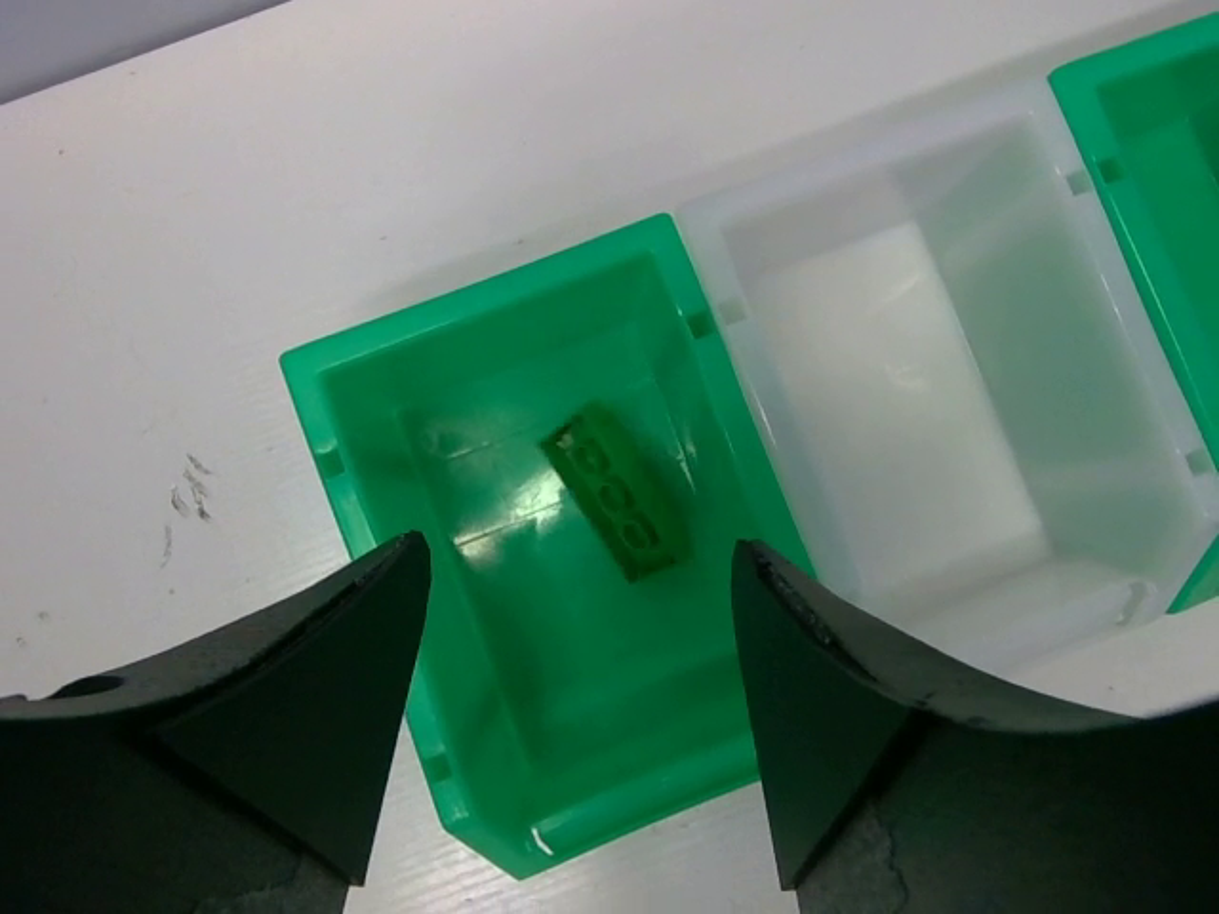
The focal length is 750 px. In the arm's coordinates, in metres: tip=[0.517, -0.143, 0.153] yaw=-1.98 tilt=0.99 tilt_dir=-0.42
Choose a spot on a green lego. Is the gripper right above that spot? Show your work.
Green lego: at (619, 499)
Where the gripper would land: (589, 548)
Error right in the picture: about 0.011 m
Error up in the picture: about 0.018 m
Picture right, in the arm's axes = (cos(yaw), sin(yaw)) = (cos(-1.98), sin(-1.98)) = (-0.398, -0.917)
Picture up, in the arm's axes = (-sin(yaw), cos(yaw)) = (0.917, -0.398)
Move = error right * picture right + error up * picture up = 0.011 * (-0.398, -0.917) + 0.018 * (0.917, -0.398) = (0.012, -0.017) m
New position = tip + move = (0.517, -0.143) + (0.012, -0.017) = (0.529, -0.160) m
Length of the move = sqrt(0.012^2 + (-0.017)^2) = 0.021 m
Lined up (within 0.02 m)? 0.021 >= 0.02, so no
